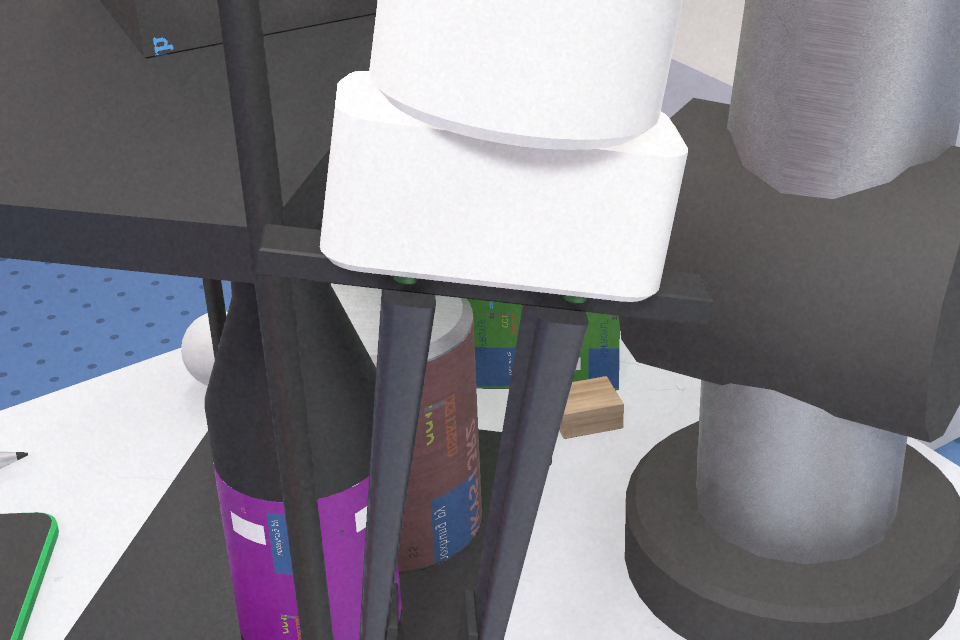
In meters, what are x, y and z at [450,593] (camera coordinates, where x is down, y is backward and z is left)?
(0.113, -0.620, 0.012)

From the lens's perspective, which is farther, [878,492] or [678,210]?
[878,492]

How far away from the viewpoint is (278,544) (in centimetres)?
50.0

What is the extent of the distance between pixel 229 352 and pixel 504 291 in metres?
0.198

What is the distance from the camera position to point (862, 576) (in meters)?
0.590

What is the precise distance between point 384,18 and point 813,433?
337mm

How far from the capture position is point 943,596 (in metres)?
0.597

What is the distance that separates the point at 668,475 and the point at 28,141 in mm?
346

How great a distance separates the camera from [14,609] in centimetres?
63.1

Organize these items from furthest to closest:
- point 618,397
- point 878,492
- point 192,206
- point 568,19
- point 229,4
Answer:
1. point 618,397
2. point 878,492
3. point 192,206
4. point 229,4
5. point 568,19

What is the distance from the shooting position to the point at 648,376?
2.554 feet

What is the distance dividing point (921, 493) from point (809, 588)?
0.081 m

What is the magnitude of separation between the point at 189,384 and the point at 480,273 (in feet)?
1.708

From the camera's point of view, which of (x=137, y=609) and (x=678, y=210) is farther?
(x=137, y=609)

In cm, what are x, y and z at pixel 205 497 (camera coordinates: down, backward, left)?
(8.1, -68.0, 12.5)

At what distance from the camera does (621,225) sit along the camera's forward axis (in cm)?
28.9

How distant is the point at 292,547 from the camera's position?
390 millimetres

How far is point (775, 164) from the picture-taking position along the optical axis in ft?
1.739

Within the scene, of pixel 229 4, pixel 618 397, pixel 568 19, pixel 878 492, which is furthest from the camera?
pixel 618 397

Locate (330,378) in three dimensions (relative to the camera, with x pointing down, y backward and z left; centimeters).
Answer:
(1.9, -47.9, 4.8)

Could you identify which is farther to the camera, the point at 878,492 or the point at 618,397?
the point at 618,397

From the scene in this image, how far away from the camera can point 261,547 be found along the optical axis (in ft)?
1.652

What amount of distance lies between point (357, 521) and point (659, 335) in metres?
0.139
